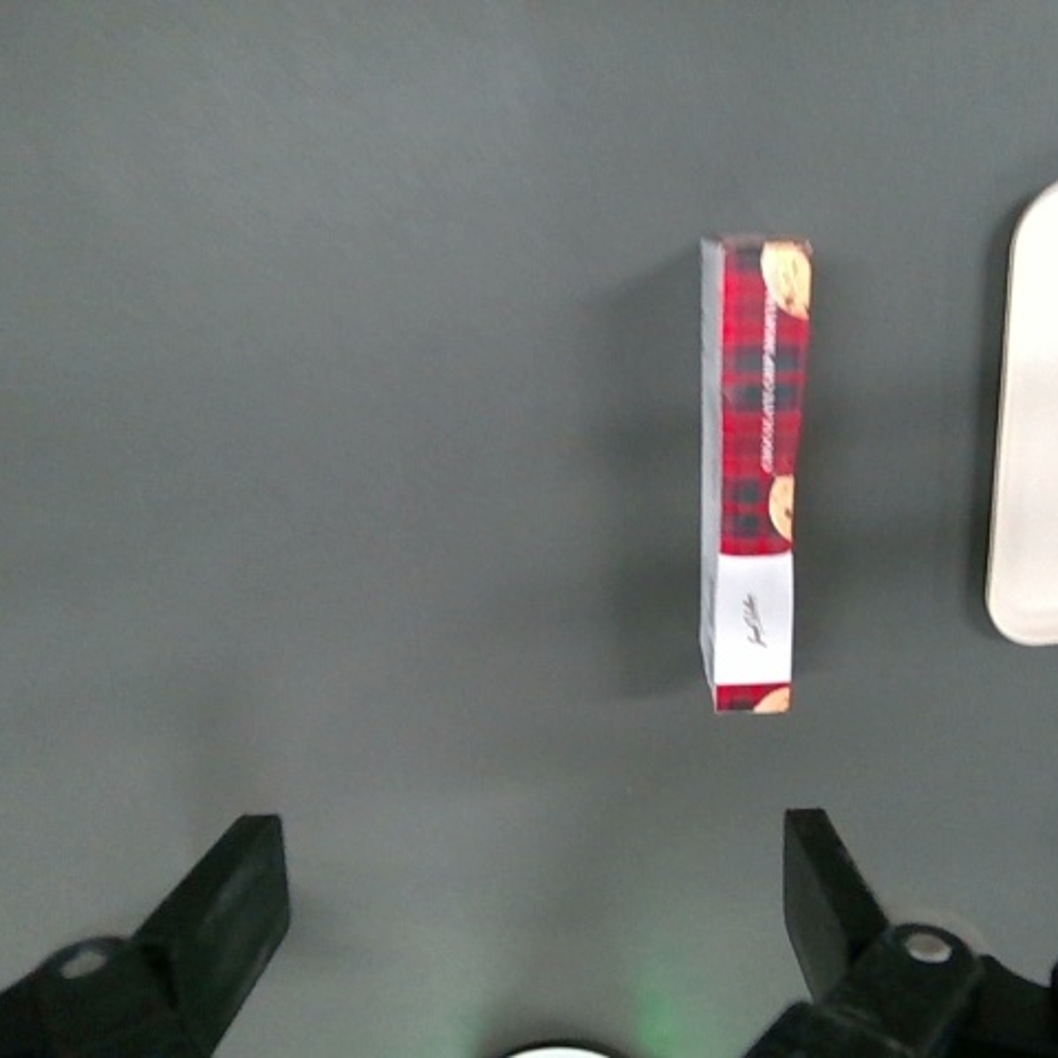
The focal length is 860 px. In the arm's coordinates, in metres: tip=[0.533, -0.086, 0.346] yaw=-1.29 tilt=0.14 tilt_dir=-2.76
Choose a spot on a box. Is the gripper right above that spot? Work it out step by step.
Box: pixel (754, 474)
Where the gripper would land: (555, 450)
Gap right in the picture ≈ 0.095 m
Gap up in the picture ≈ 0.006 m, ignoring height (the point only appears below the landing spot because of the viewpoint)
Picture right, in the arm's axes = (cos(yaw), sin(yaw)) = (cos(-1.29), sin(-1.29)) = (0.277, -0.961)
Picture up, in the arm's axes = (-sin(yaw), cos(yaw)) = (0.961, 0.277)
Move = gap right × picture right + gap up × picture up = 0.095 × (0.277, -0.961) + 0.006 × (0.961, 0.277) = (0.032, -0.090) m
New position = tip + move = (0.533, -0.086) + (0.032, -0.090) = (0.565, -0.176) m
Length of the move = √(0.032² + (-0.090)²) = 0.096 m
Lined up (within 0.02 m)? 0.096 ≥ 0.02, so no
